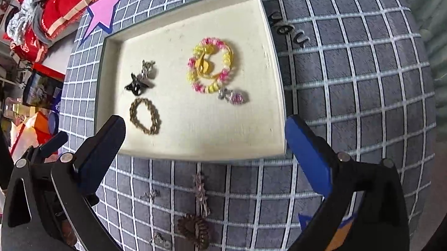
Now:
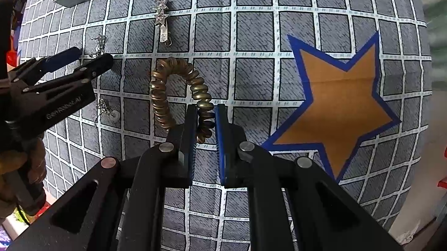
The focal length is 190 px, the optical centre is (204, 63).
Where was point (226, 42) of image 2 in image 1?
[251, 218]
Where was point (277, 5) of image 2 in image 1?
[294, 193]
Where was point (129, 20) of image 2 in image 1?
[173, 188]
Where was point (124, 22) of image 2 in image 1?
[168, 188]
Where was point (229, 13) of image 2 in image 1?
[255, 200]
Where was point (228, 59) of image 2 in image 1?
[252, 229]
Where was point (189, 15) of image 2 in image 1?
[223, 197]
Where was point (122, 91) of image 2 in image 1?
[173, 232]
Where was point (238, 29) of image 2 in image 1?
[261, 211]
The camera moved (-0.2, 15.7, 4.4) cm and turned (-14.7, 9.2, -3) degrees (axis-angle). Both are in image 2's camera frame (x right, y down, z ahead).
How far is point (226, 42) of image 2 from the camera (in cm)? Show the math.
Match in image 1: (251, 218)
Lens distortion: too large to triangulate
Depth ≈ 16.9 cm
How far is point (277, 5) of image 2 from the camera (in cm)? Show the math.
Match in image 1: (294, 193)
Lens distortion: too large to triangulate
Depth ≈ 16.0 cm
